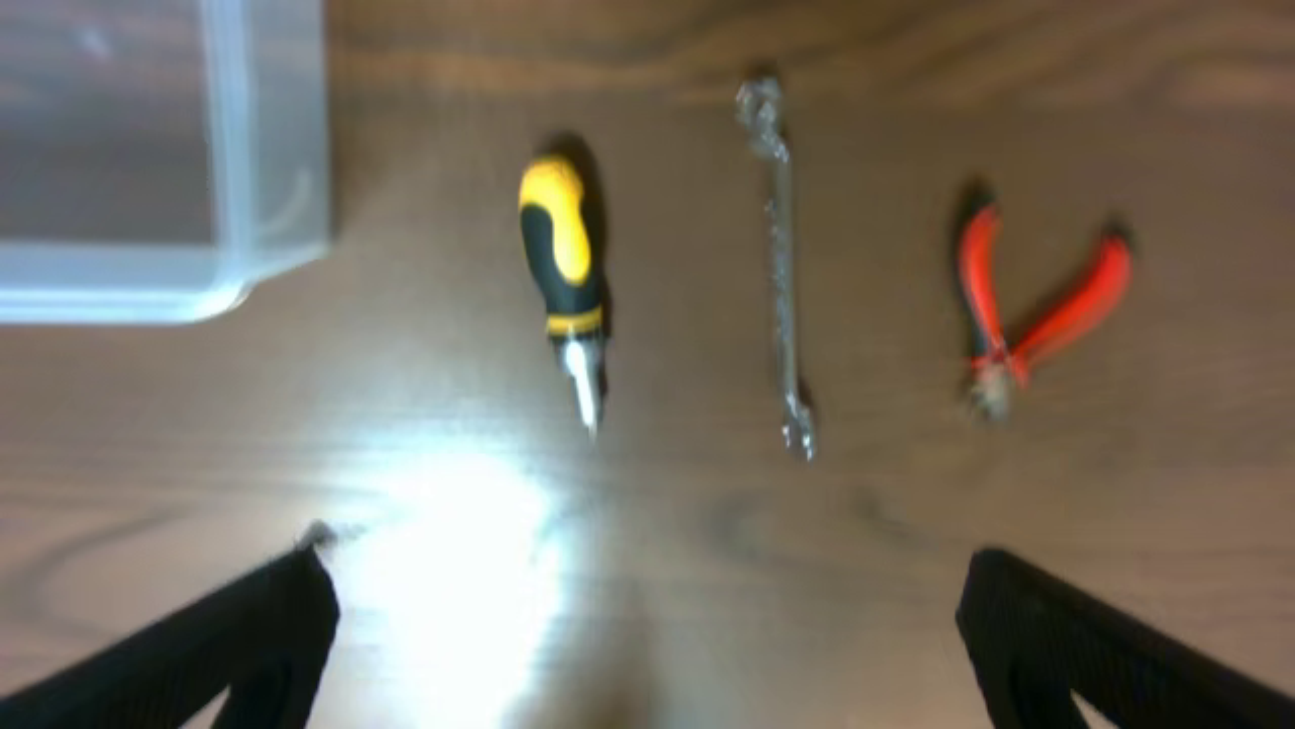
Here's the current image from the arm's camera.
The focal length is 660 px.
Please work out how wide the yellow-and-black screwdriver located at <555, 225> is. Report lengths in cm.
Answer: Approx. 2.3 cm
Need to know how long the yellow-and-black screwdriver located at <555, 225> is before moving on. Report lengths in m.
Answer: Approx. 0.120 m
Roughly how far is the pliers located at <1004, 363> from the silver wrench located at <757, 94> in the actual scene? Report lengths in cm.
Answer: Approx. 17.1 cm
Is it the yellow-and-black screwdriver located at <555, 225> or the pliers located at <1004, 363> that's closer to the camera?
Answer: The yellow-and-black screwdriver
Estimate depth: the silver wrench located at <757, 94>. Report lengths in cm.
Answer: Approx. 28.2 cm
